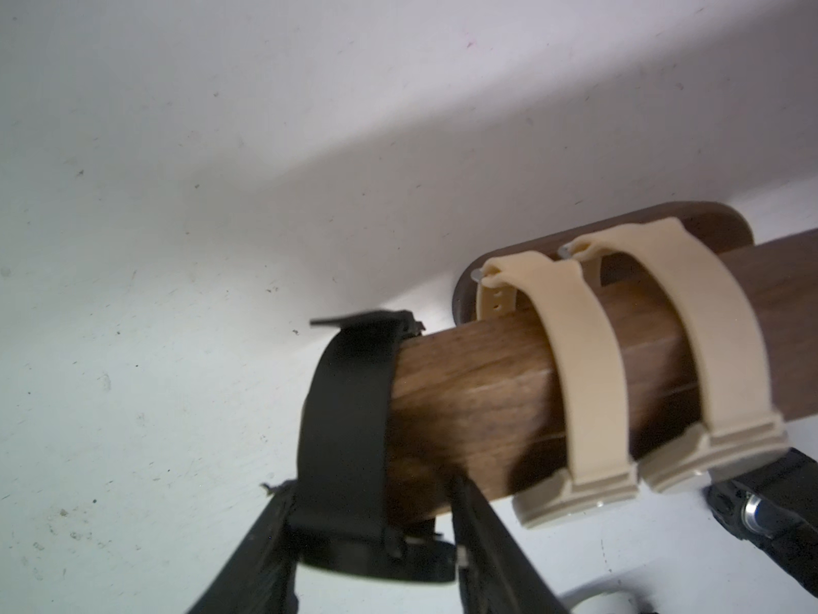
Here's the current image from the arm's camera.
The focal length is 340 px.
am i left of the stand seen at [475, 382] Yep.
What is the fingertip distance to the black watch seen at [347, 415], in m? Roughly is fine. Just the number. 0.03
